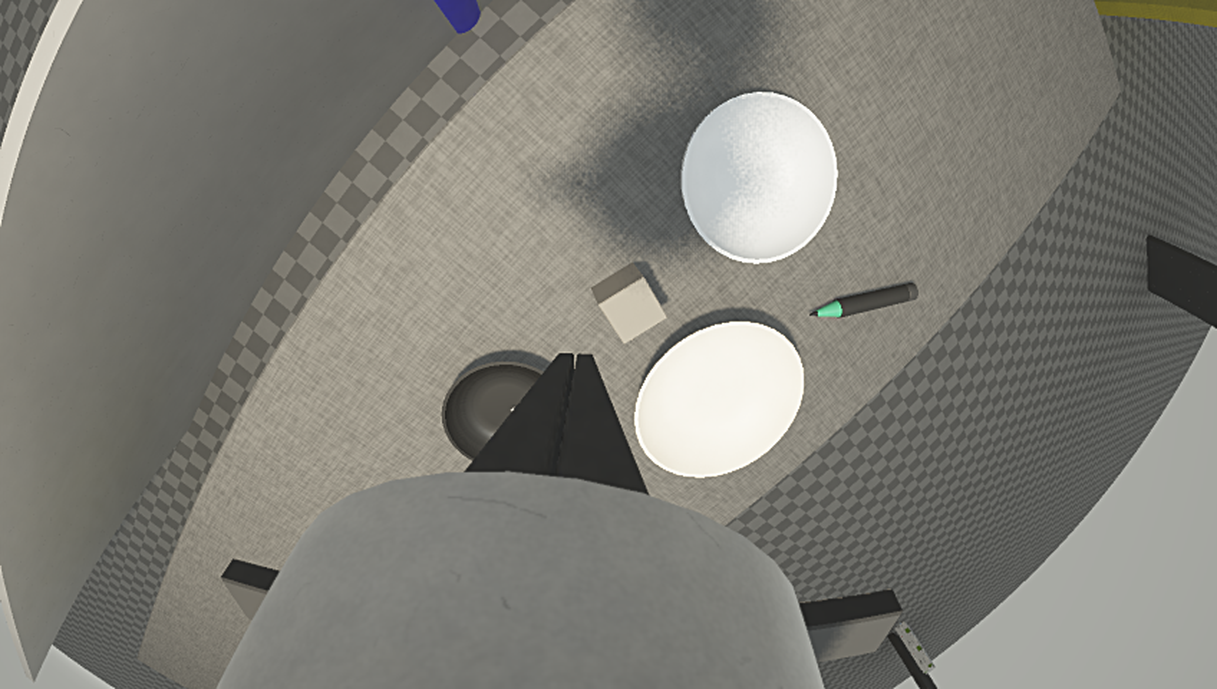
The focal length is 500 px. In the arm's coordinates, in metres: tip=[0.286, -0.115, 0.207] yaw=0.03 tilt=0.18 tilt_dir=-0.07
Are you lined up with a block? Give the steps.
Block: pixel (629, 303)
Spot straight below the gripper: (539, 216)
Offset right in the picture: about 0.064 m
Offset up in the picture: about -0.060 m
Picture right, in the arm's axes = (cos(yaw), sin(yaw)) = (cos(0.03), sin(0.03)) = (1.000, 0.030)
Picture up, in the arm's axes = (-sin(yaw), cos(yaw)) = (-0.030, 1.000)
Move = offset right * picture right + offset up * picture up = 0.064 * (1.000, 0.030) + (-0.060) * (-0.030, 1.000) = (0.066, -0.058) m
Target = tip + move = (0.286, -0.115) + (0.066, -0.058) = (0.352, -0.173) m
Length of the move = sqrt(0.066^2 + (-0.058)^2) = 0.088 m
Lined up (within 0.02 m)? 0.088 >= 0.02, so no
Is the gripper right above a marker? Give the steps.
Marker: pixel (868, 300)
Spot straight below the gripper: (539, 216)
Offset right in the picture: about 0.312 m
Offset up in the picture: about -0.074 m
Picture right, in the arm's axes = (cos(yaw), sin(yaw)) = (cos(0.03), sin(0.03)) = (1.000, 0.030)
Picture up, in the arm's axes = (-sin(yaw), cos(yaw)) = (-0.030, 1.000)
Move = offset right * picture right + offset up * picture up = 0.312 * (1.000, 0.030) + (-0.074) * (-0.030, 1.000) = (0.314, -0.065) m
Target = tip + move = (0.286, -0.115) + (0.314, -0.065) = (0.600, -0.180) m
Length of the move = sqrt(0.314^2 + (-0.065)^2) = 0.321 m
Lined up (within 0.02 m)? 0.321 >= 0.02, so no
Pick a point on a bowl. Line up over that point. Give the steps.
Bowl: pixel (484, 402)
Spot straight below the gripper: (539, 216)
Offset right in the picture: about -0.055 m
Offset up in the picture: about -0.161 m
Picture right, in the arm's axes = (cos(yaw), sin(yaw)) = (cos(0.03), sin(0.03)) = (1.000, 0.030)
Picture up, in the arm's axes = (-sin(yaw), cos(yaw)) = (-0.030, 1.000)
Move = offset right * picture right + offset up * picture up = -0.055 * (1.000, 0.030) + (-0.161) * (-0.030, 1.000) = (-0.050, -0.163) m
Target = tip + move = (0.286, -0.115) + (-0.050, -0.163) = (0.236, -0.278) m
Length of the move = sqrt((-0.050)^2 + (-0.163)^2) = 0.170 m
Already lined up (within 0.02 m)? 0.170 >= 0.02, so no
